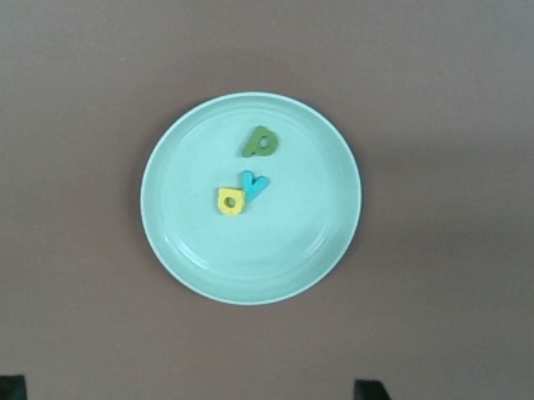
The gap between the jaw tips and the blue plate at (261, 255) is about 37.6 centimeters.
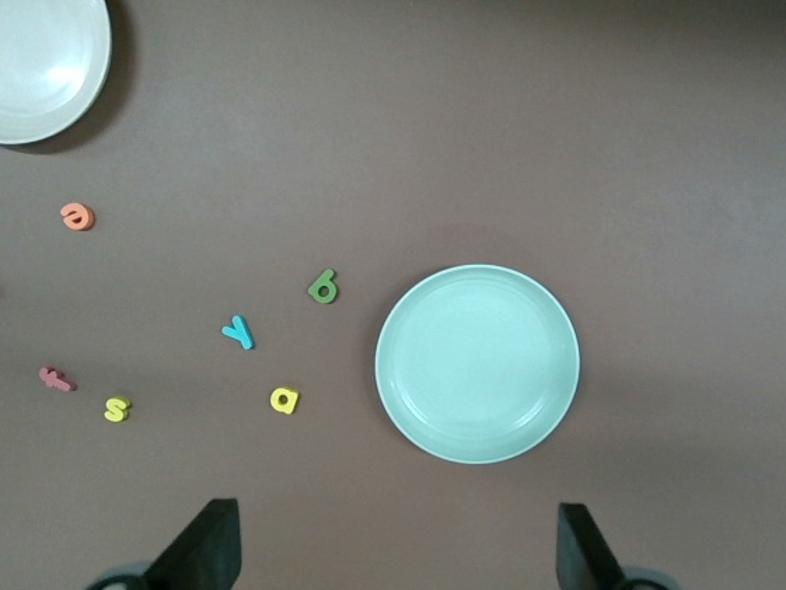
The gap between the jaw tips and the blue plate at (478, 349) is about 38.7 centimeters.
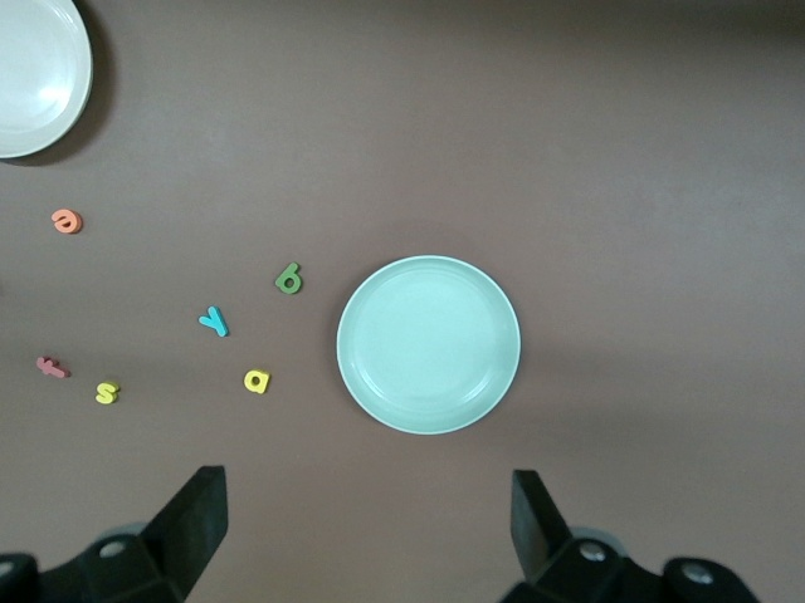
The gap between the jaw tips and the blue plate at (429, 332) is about 38.6 centimeters.
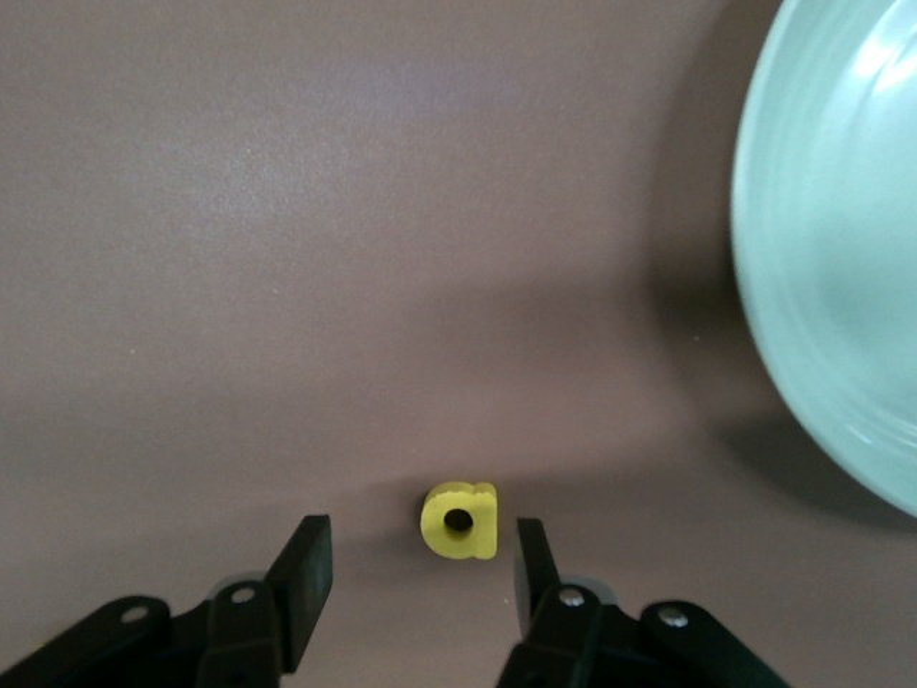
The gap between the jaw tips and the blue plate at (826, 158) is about 15.7 centimeters.
